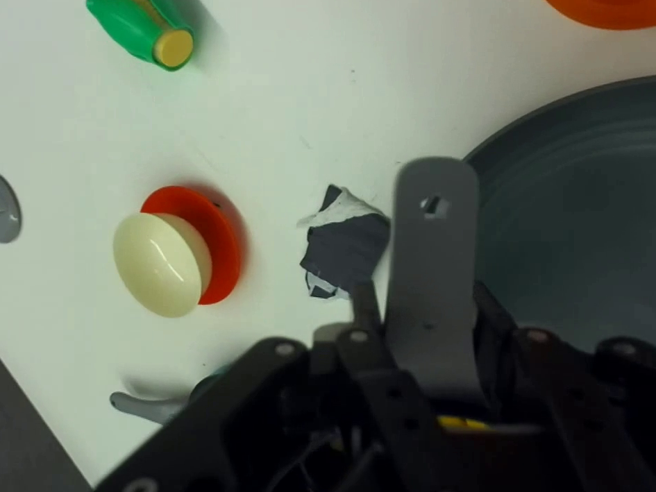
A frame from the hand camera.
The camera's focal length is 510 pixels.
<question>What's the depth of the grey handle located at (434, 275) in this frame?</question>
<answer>Roughly 15.2 cm from the viewpoint.</answer>
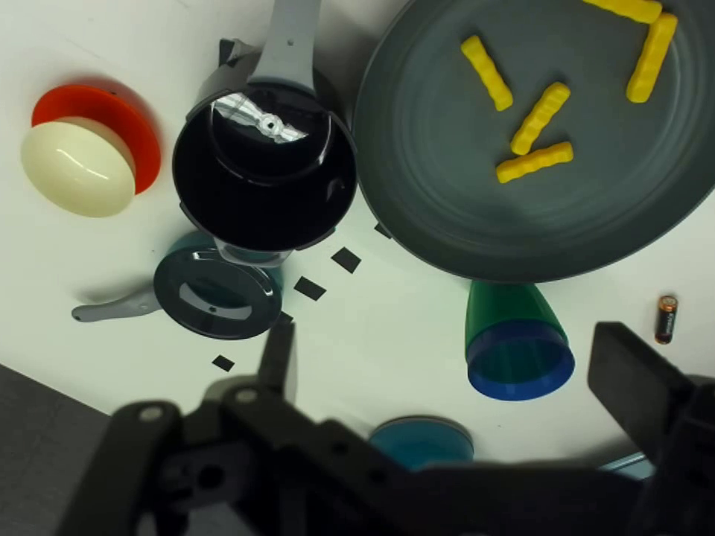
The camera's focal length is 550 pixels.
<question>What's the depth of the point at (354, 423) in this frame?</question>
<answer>Roughly 63.5 cm from the viewpoint.</answer>
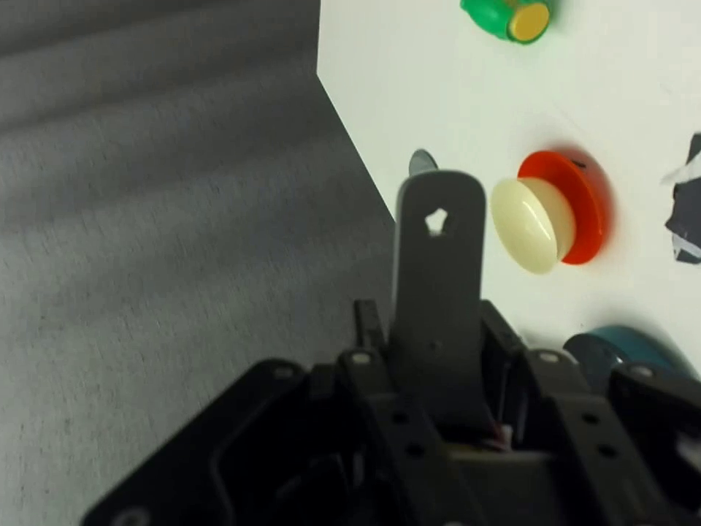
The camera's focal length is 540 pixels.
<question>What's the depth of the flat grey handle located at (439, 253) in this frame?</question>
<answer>Roughly 15.3 cm from the viewpoint.</answer>
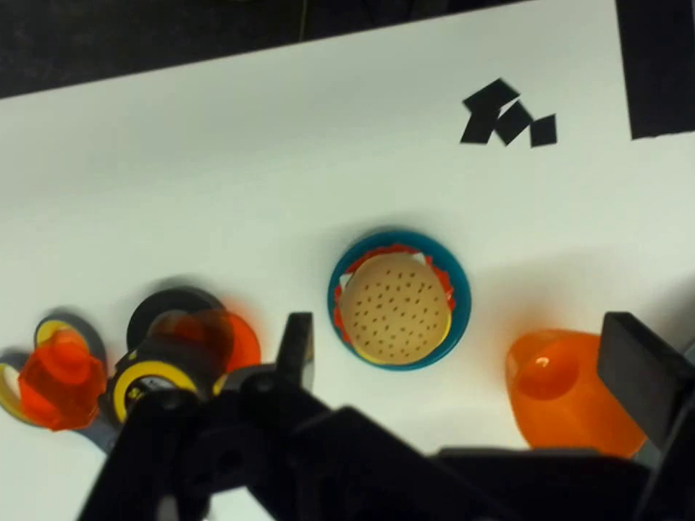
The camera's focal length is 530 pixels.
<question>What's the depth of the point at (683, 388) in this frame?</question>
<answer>Roughly 11.5 cm from the viewpoint.</answer>
